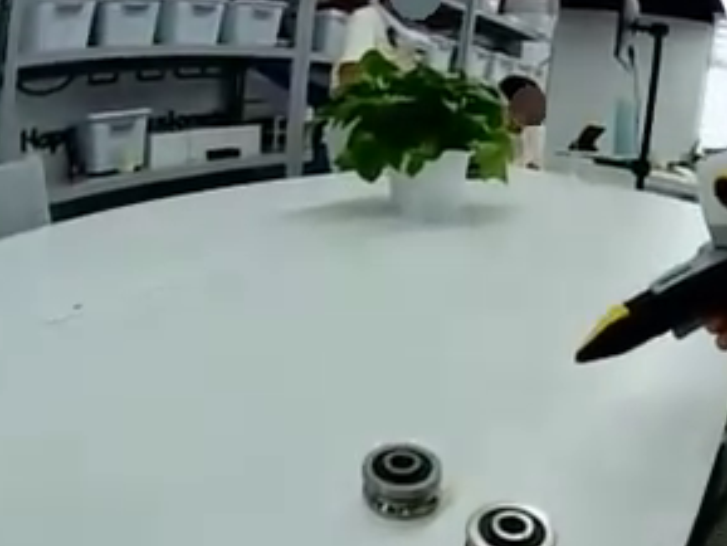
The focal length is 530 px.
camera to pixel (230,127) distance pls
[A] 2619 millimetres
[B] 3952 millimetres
[A]
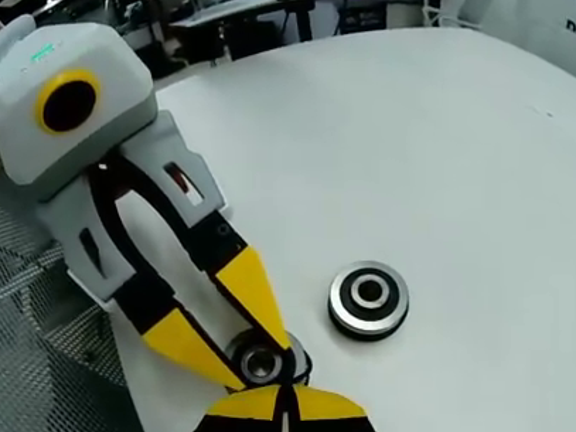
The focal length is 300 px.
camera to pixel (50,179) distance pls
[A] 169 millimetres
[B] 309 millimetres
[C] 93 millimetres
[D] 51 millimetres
[C]
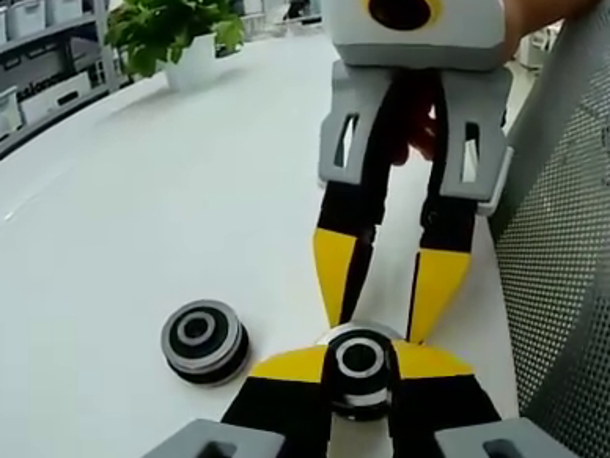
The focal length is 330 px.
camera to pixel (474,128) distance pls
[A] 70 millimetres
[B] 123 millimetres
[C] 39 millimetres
[B]
